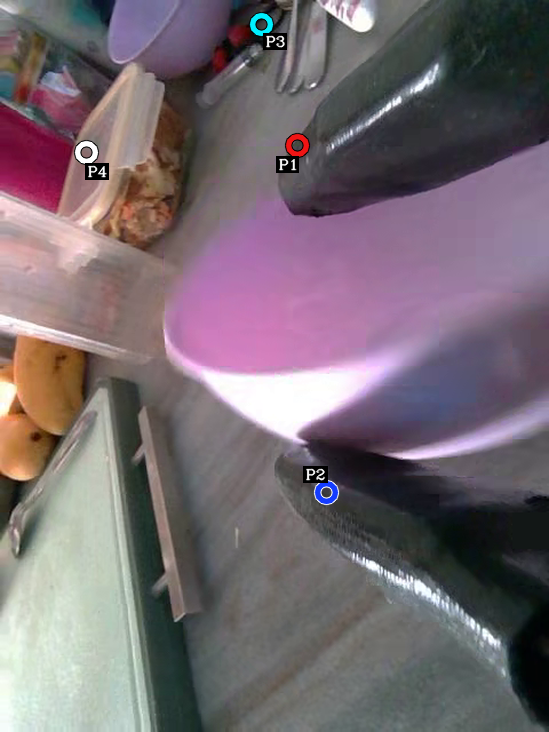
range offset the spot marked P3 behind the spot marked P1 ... 0.278 m.
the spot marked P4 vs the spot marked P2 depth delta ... 0.334 m.
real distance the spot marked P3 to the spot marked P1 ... 0.360 m.
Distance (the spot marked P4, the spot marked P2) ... 0.430 m.
